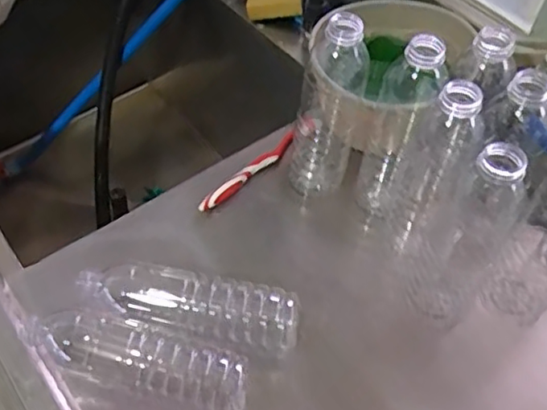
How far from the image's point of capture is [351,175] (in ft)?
2.194

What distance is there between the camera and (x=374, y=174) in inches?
26.48

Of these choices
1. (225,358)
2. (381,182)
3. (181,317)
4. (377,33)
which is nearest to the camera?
(225,358)

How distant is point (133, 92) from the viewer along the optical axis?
4.183ft

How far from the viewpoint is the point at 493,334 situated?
605 mm

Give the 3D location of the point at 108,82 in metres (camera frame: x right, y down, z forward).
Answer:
(-0.278, -0.208, 1.022)

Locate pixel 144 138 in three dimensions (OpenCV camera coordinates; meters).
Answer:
(-0.280, -0.144, 1.318)

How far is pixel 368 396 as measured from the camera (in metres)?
0.596

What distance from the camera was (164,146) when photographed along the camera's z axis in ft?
4.482

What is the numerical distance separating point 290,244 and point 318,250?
0.033 meters

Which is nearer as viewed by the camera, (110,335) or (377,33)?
(110,335)

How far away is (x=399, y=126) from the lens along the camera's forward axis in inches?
24.78

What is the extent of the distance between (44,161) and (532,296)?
993 mm

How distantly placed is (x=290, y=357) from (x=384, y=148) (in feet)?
0.764

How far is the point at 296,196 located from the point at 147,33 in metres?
0.437

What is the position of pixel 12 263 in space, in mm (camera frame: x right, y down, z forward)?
(-275, 62, 631)

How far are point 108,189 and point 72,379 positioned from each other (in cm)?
50.4

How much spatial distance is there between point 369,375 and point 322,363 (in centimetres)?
4.7

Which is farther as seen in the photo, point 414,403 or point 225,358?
point 414,403

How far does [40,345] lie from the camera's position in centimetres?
54.7

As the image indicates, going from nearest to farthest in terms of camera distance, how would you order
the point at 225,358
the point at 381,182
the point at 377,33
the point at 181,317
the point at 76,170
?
1. the point at 225,358
2. the point at 181,317
3. the point at 381,182
4. the point at 377,33
5. the point at 76,170

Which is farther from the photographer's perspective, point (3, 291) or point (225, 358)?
point (3, 291)

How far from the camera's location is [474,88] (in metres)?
0.503
